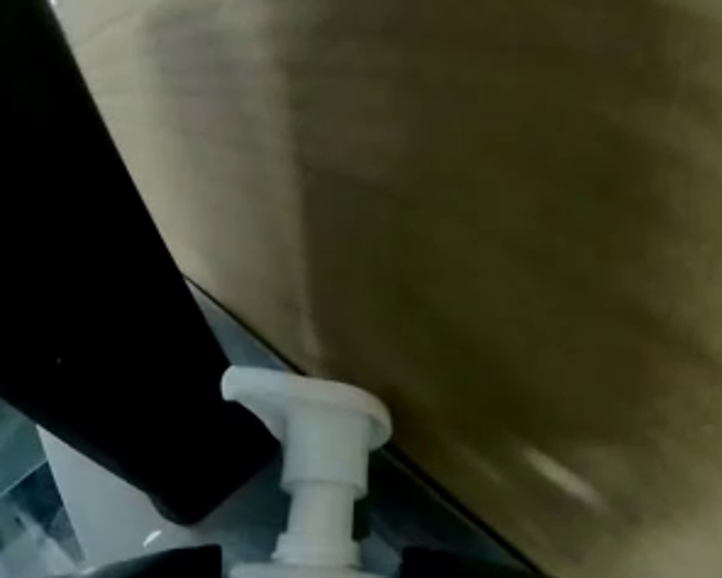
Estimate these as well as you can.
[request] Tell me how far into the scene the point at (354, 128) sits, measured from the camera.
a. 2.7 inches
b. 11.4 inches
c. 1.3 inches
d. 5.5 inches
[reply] a
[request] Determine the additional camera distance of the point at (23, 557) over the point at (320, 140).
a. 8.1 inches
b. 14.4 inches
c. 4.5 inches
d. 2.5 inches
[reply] c
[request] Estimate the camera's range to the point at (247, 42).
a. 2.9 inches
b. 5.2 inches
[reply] a
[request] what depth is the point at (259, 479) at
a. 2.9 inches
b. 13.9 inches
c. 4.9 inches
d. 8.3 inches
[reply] c
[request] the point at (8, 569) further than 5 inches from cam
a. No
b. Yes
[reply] b
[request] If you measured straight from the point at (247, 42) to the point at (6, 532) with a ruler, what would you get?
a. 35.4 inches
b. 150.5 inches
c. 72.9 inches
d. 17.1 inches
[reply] d
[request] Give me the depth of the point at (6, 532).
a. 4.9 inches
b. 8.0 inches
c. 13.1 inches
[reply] b
